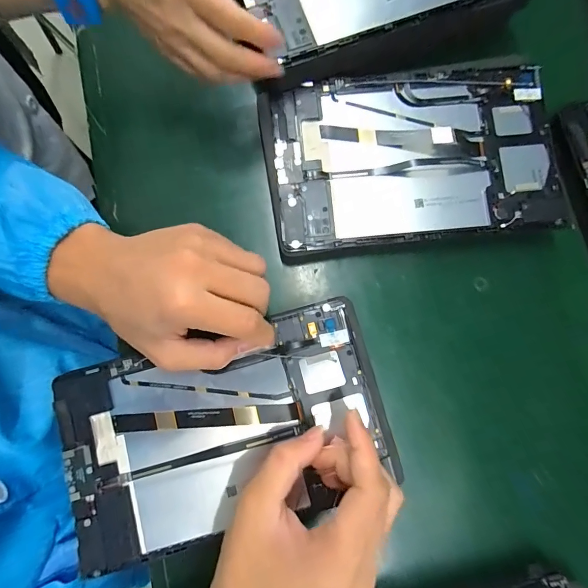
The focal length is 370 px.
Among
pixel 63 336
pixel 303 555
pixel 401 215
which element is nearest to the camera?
pixel 303 555

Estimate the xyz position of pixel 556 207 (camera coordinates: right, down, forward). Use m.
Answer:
(0.222, -0.074, 0.312)

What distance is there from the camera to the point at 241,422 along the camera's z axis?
0.941ft

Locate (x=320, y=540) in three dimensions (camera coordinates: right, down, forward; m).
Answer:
(0.015, 0.137, 0.205)

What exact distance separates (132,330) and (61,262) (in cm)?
6.9

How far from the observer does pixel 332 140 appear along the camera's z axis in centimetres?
32.3

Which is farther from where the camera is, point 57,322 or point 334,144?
point 57,322

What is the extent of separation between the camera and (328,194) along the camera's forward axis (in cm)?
31.2

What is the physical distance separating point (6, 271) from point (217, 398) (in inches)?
6.71

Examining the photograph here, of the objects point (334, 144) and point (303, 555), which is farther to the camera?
point (334, 144)

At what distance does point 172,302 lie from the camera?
0.725 feet

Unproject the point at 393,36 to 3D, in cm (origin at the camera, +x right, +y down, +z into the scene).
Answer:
(8.3, -21.7, 31.0)

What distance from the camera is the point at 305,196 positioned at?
0.31m

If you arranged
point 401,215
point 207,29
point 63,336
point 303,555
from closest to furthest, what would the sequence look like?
point 303,555 → point 207,29 → point 401,215 → point 63,336

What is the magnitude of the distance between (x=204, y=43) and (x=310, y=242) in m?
0.16

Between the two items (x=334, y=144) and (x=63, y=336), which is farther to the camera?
(x=63, y=336)

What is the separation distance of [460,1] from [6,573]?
0.57 m

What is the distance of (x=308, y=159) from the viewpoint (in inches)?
12.46

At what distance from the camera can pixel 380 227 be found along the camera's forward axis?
0.31 meters

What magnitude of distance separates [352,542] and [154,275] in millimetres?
191

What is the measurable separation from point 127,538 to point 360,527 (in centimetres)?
18.4

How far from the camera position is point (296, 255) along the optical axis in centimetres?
31.2

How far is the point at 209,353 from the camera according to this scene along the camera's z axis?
0.27 meters
